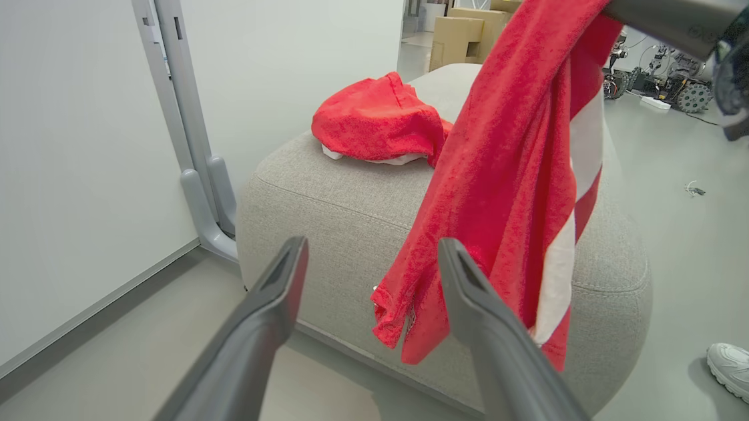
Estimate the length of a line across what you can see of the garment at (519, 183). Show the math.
Real size ~ 10.0 cm
Opposite edges: (436, 168), (595, 198)
Apparent size = sqrt((595 - 436)**2 + (198 - 168)**2) = 162 px
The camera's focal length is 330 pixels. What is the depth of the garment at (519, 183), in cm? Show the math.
Depth = focal length * real size / apparent size = 330 * 10.0 / 162 = 20.4 cm
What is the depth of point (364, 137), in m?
0.413
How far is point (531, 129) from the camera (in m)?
0.179
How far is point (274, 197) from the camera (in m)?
0.443
